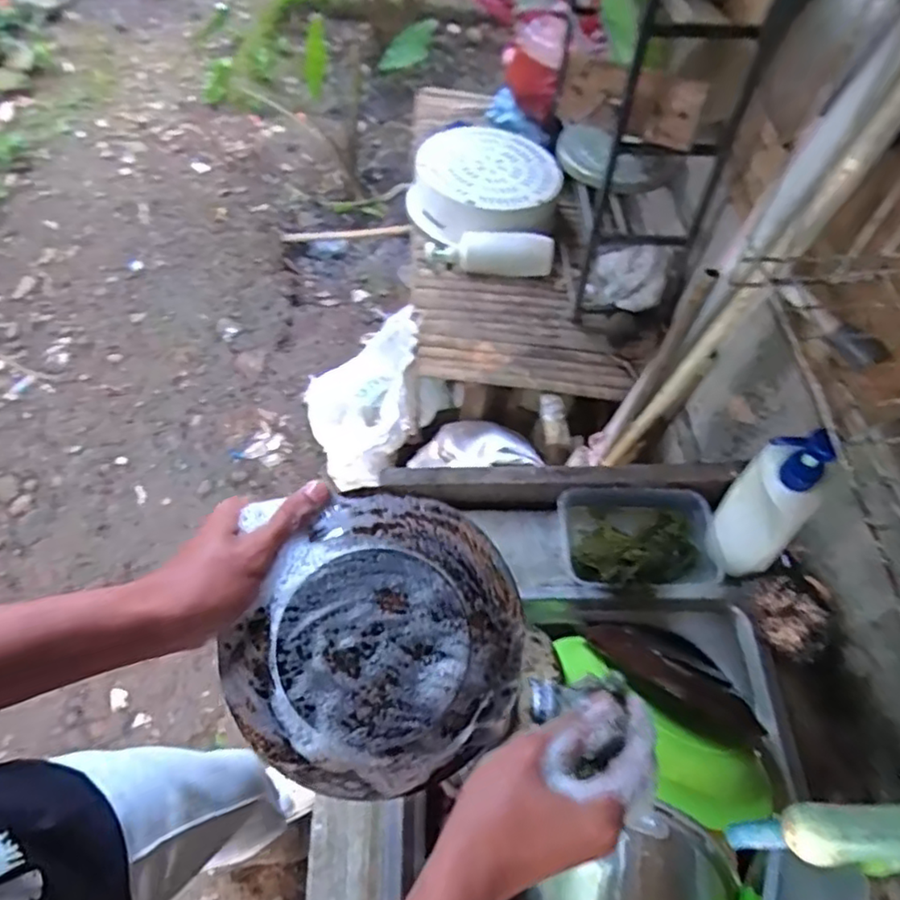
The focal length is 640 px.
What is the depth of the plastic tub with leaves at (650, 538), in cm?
72.3
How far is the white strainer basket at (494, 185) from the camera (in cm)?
136.5
